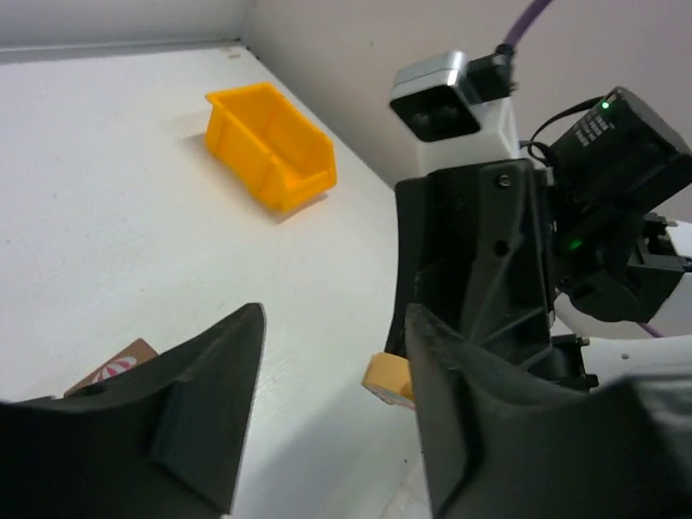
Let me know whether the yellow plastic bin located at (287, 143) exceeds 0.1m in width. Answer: Yes.
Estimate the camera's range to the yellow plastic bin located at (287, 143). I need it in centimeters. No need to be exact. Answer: 66cm.
